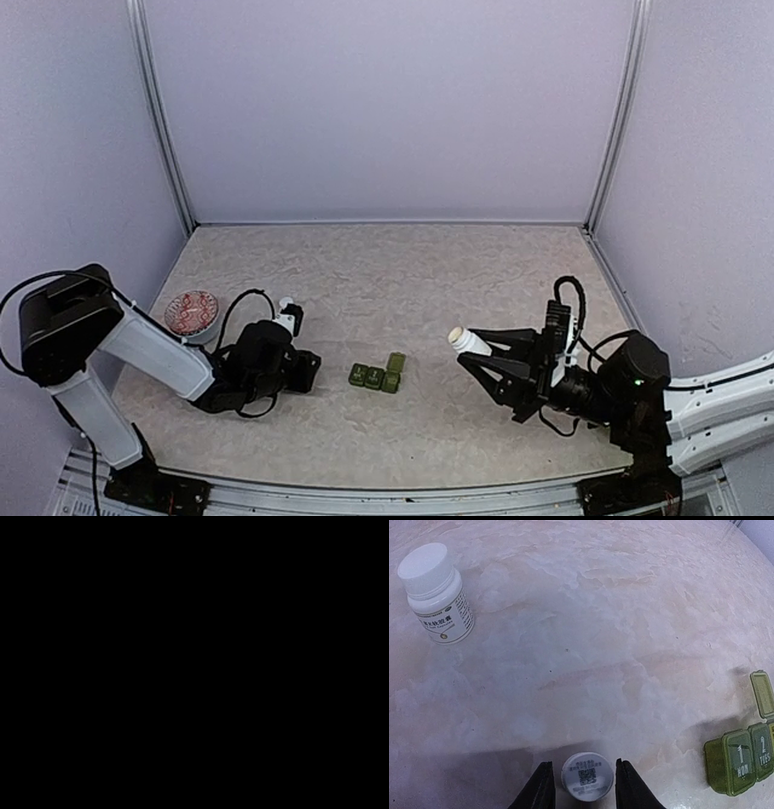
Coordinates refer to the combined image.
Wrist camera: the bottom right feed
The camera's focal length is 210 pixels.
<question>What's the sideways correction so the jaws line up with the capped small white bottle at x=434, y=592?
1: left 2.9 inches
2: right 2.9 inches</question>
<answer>1</answer>
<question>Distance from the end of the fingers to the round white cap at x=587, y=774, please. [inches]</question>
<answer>0.1 inches</answer>
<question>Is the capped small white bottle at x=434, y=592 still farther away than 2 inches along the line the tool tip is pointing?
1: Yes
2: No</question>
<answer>2</answer>
